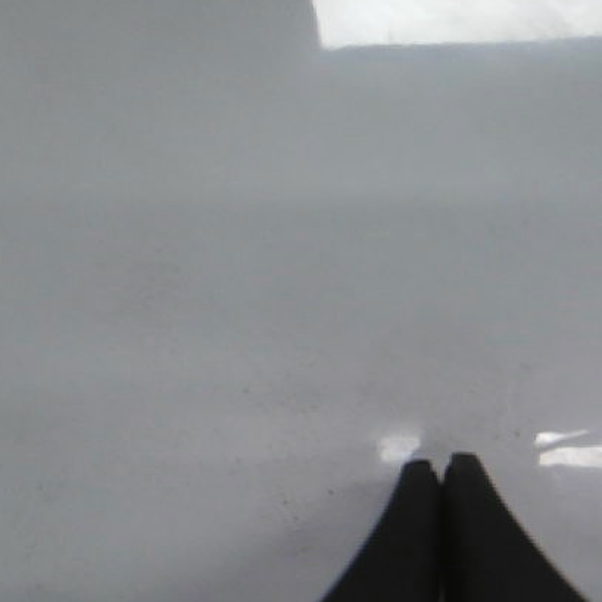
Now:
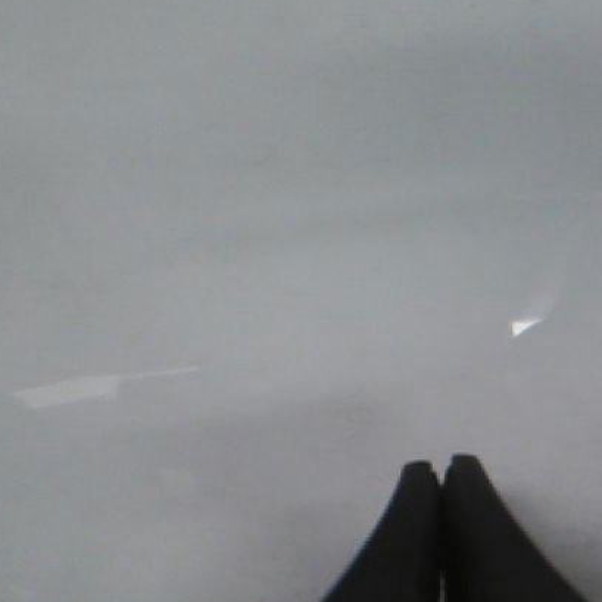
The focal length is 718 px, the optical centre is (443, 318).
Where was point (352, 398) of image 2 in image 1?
[156, 257]
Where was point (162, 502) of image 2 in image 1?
out of view
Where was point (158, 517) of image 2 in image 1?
out of view
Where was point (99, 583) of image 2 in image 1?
out of view
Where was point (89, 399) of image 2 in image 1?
out of view
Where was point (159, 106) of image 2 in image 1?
out of view
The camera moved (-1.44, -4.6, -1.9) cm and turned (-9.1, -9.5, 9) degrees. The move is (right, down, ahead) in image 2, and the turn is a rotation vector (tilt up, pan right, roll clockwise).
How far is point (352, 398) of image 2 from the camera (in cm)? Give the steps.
In image 1: (156, 257)
Lens distortion: small
Corrected for the turn = (156, 257) rotated by (9.1, 9.5, -9) degrees = (267, 182)
Parallax in y = 182 - 398 = -216 px
Pixels from centre = 182 - 318 = -136 px
Depth = (focal length * move down - pixels from centre * move ahead) / parallax = (718 * (-4.6) - (-136) * (-1.9)) / (-216) = (-3302.8 - 258.4) / (-216) = -3561.2 / (-216) = 16.5 cm
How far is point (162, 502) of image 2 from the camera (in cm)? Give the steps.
In image 1: out of view, so can't triangulate
Estimated depth ~ 18.1 cm
